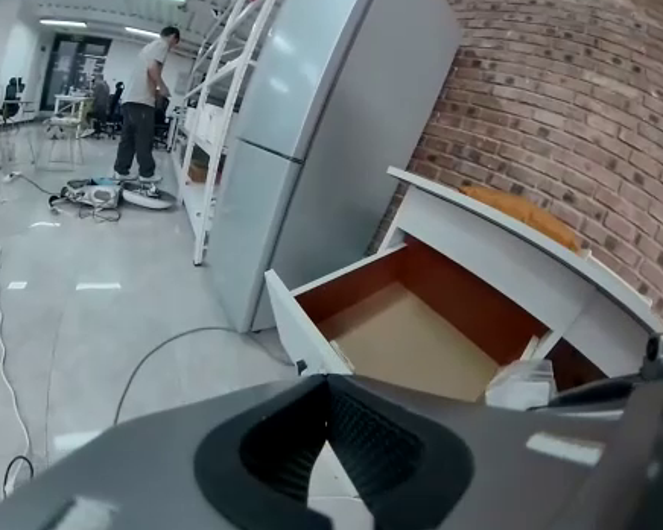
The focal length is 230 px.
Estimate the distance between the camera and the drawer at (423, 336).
Approx. 39.0 centimetres
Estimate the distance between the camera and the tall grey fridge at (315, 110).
Approx. 51.2 centimetres
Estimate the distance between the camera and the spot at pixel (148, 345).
Approx. 65.4 centimetres
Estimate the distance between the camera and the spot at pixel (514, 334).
Approx. 30.4 centimetres
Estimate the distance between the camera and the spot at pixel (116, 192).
Approx. 116.6 centimetres
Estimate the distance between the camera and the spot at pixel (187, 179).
Approx. 172.4 centimetres
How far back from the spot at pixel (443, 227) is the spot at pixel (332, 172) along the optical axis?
Approx. 31.5 centimetres
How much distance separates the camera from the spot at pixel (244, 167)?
Approx. 74.1 centimetres
